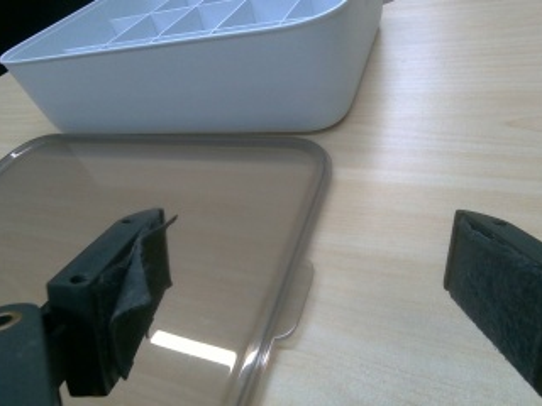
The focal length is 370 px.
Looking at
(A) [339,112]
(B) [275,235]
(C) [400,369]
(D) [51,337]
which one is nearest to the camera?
(D) [51,337]

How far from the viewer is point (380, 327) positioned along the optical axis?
0.160 metres

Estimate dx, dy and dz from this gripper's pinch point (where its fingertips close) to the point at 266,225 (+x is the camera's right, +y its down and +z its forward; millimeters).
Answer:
(-12, 7, 106)

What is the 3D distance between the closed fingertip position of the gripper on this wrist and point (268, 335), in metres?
0.079

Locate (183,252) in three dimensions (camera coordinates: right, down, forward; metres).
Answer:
(-0.051, 0.029, 0.217)

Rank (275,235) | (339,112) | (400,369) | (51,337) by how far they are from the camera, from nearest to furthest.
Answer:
1. (51,337)
2. (400,369)
3. (275,235)
4. (339,112)

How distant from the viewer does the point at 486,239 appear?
80 mm

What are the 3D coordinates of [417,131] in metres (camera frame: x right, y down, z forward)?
(0.098, -0.048, 0.245)

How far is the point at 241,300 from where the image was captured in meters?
0.186

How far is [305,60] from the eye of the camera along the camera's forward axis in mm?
227

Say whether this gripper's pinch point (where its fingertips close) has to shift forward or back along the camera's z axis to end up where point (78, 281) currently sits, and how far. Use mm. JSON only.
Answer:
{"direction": "back", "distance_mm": 46}

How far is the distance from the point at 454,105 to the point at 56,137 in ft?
1.163

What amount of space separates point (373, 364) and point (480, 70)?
0.244 m

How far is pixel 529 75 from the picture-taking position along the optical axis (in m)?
0.262

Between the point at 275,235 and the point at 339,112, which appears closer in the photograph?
the point at 275,235

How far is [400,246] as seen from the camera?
7.36 inches

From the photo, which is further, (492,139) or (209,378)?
(492,139)

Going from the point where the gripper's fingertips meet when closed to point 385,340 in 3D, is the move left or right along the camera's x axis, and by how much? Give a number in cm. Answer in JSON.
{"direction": "right", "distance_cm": 3.9}

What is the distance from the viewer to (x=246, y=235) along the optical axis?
0.216 meters

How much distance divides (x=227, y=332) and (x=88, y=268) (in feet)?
0.386

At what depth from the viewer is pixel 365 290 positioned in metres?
0.174

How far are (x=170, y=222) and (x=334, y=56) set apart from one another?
146 millimetres

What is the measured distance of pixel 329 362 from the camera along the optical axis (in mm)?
155

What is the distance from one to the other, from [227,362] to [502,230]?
0.128m

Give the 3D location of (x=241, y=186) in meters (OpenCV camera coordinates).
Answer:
(-0.020, -0.011, 0.247)

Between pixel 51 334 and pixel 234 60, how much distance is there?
8.32 inches

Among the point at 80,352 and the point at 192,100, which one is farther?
the point at 192,100
